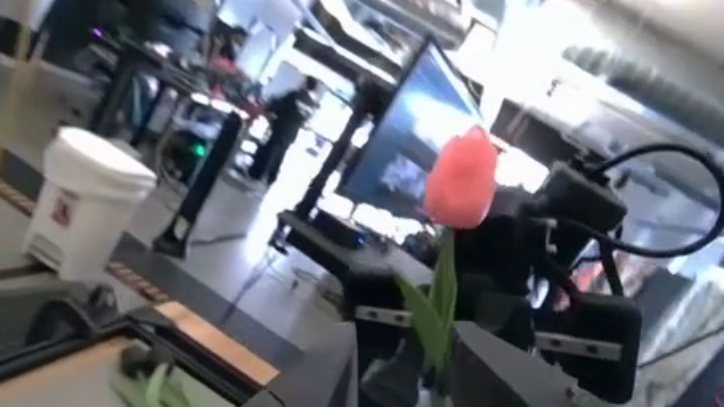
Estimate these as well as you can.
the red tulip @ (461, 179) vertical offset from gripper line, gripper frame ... Up: 0.8cm.
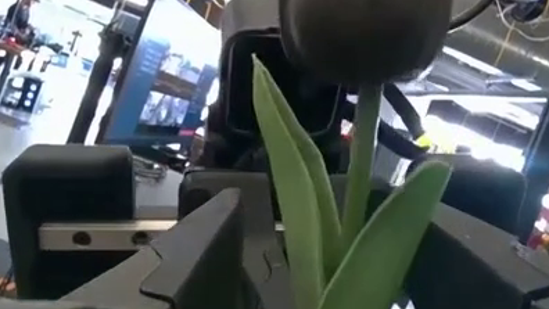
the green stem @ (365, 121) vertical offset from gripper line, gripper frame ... Up: 3.0cm.
